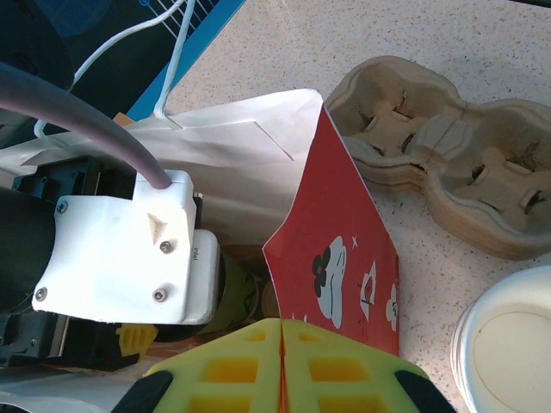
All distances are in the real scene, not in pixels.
What distance separates pixel column 206, row 320 from pixel column 419, row 197?
Approximately 10.7in
Has pixel column 206, row 320 got more than 10in of space between it and the camera?
No
I need the depth offset of pixel column 510, row 29 relative to pixel column 411, row 175, please.
Approximately 3.5in
Nearer to camera: pixel column 241, row 111, or pixel column 419, row 197?
Pixel column 241, row 111
